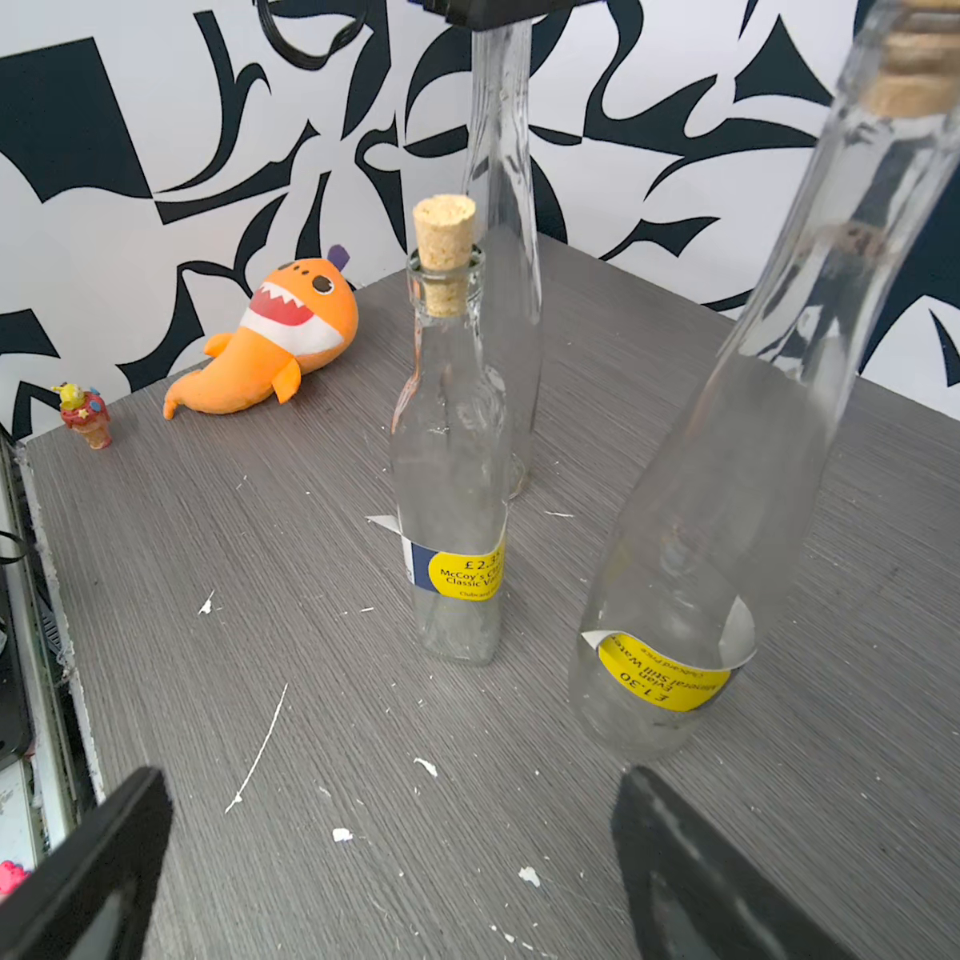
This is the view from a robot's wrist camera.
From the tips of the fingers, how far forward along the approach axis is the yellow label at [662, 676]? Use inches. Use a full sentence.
Ignoring sideways offset, the yellow label at [662, 676] is ahead of the fingertips along the gripper's pointing direction by 4.5 in.

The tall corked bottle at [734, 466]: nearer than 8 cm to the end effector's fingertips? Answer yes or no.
No.

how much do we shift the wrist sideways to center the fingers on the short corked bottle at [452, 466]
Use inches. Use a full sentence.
The lateral move that lines the hand up with the short corked bottle at [452, 466] is 0.8 in right.

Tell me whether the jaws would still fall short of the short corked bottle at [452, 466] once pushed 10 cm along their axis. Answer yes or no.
Yes.

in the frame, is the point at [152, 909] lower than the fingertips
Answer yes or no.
Yes.

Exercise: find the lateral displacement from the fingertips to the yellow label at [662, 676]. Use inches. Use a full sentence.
The lateral move that lines the hand up with the yellow label at [662, 676] is 4.5 in right.

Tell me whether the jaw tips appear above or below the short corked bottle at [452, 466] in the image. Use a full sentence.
The jaw tips appear below the short corked bottle at [452, 466] in the image.

